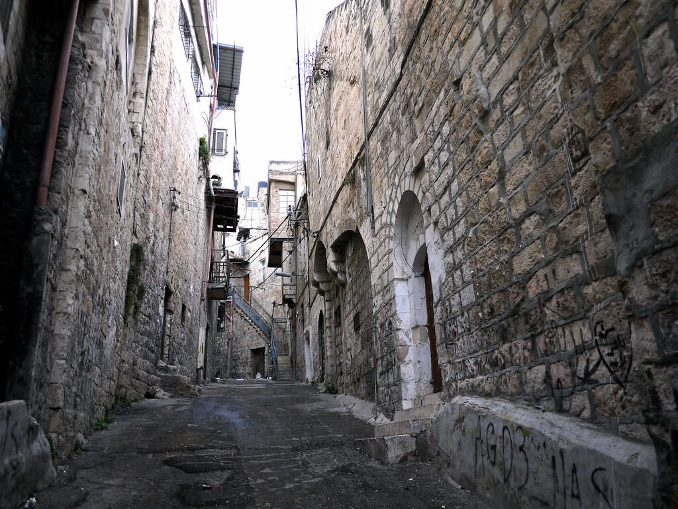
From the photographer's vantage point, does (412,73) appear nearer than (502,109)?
No

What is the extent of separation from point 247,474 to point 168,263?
7418 mm

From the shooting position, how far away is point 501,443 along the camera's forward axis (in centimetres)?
304

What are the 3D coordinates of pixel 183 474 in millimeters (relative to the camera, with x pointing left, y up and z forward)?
(1223, -1722, 3982)

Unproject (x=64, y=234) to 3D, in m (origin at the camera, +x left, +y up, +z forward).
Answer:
(2.16, 0.15, 3.99)

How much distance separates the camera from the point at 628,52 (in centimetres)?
200

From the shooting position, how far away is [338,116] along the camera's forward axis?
966 centimetres

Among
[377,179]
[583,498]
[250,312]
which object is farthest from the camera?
[250,312]

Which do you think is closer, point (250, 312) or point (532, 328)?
point (532, 328)

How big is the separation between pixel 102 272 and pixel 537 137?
4360 millimetres

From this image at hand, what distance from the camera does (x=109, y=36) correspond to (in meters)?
4.82

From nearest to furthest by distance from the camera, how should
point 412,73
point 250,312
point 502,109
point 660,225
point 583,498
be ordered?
point 660,225 → point 583,498 → point 502,109 → point 412,73 → point 250,312

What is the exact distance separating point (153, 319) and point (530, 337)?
25.3 feet

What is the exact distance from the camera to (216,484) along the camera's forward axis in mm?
3736

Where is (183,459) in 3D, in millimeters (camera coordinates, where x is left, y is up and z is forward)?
(1346, -1776, 4398)

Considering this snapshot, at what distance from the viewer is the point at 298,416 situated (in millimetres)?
7156

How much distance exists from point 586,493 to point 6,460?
9.44 feet

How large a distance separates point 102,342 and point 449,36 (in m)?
4.64

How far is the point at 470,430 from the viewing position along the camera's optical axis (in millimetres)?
3471

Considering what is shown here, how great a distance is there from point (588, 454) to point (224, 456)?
3333mm

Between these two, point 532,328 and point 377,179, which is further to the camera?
point 377,179

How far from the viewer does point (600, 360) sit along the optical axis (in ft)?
8.06

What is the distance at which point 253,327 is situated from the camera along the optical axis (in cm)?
2606
